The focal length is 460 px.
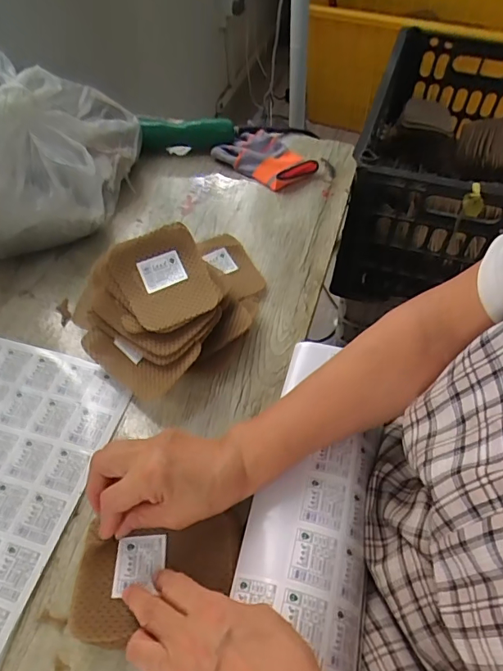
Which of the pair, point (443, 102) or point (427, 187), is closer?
point (427, 187)

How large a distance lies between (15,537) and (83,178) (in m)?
0.419

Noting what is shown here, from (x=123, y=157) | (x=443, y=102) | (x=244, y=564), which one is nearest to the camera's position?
(x=244, y=564)

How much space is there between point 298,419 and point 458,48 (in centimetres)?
87.1

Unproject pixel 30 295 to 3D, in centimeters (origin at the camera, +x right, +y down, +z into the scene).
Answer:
(-28.0, -5.1, 59.0)

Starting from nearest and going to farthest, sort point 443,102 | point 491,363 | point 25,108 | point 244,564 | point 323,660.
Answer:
point 491,363 < point 323,660 < point 244,564 < point 25,108 < point 443,102

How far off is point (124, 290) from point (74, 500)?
0.701ft

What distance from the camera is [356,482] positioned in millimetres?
404

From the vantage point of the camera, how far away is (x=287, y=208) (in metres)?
0.654

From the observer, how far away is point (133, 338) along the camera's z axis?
0.474 meters

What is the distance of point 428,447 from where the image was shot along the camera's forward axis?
0.983ft

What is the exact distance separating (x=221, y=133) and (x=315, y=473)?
54.7 centimetres

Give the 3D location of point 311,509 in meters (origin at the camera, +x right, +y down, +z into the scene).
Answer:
(0.050, 0.144, 0.381)

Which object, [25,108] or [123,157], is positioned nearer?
[25,108]

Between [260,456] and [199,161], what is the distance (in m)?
0.533

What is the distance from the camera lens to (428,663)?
1.060 ft

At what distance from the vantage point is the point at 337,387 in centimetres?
38.5

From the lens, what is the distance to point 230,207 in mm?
668

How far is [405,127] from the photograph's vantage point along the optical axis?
0.876 m

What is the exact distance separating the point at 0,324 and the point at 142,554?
347mm

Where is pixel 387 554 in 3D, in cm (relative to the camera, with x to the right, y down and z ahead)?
(11.2, 18.0, 37.7)

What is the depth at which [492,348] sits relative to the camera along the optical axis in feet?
0.929
